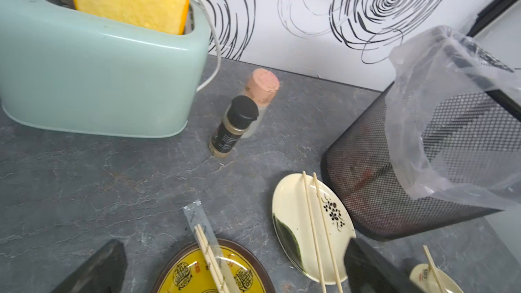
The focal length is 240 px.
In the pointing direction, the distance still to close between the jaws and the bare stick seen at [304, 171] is 26.4 centimeters.
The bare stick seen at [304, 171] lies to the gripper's right.
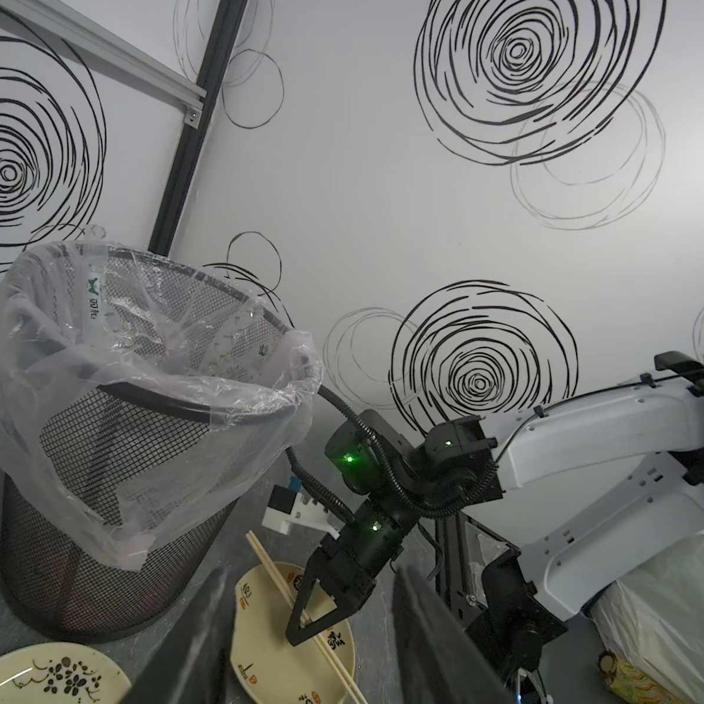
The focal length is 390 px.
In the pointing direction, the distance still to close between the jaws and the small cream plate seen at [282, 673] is 15.7 centimeters.
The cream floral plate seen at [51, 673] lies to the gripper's left.
